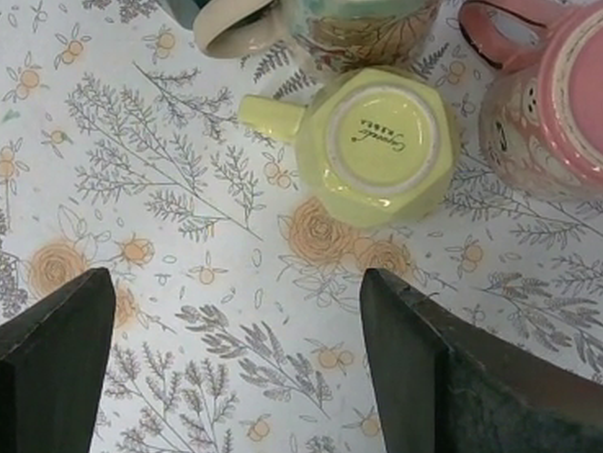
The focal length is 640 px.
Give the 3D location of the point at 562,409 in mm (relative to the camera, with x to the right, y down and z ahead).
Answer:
(28, 20, 72)

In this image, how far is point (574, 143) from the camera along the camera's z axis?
269 mm

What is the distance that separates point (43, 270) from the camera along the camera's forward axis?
0.402m

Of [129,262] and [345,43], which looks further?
[129,262]

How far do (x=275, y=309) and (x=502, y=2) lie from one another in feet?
0.693

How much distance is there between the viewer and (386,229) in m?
0.390

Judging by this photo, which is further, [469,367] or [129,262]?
[129,262]

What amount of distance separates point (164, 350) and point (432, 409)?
32.2 centimetres

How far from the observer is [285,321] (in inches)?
15.55

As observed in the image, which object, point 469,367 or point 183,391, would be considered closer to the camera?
point 469,367

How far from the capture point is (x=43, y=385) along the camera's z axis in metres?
0.096

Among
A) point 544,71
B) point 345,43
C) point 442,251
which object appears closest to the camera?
point 544,71

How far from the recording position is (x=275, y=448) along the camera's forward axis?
397mm

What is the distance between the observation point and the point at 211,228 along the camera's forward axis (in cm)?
39.6

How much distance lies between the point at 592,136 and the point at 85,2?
1.002 feet

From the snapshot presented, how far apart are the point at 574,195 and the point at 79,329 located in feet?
0.851

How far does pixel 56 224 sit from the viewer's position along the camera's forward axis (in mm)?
401

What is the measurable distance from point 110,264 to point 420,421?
0.326 m

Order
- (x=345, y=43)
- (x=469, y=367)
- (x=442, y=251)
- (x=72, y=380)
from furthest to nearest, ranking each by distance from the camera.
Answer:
(x=442, y=251)
(x=345, y=43)
(x=72, y=380)
(x=469, y=367)

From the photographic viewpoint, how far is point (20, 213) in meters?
0.402

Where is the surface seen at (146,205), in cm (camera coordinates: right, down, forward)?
(-9.8, -1.3, 39.7)

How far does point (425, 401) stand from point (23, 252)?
0.361 meters

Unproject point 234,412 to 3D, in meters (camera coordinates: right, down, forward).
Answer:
(-0.042, 0.115, 0.398)
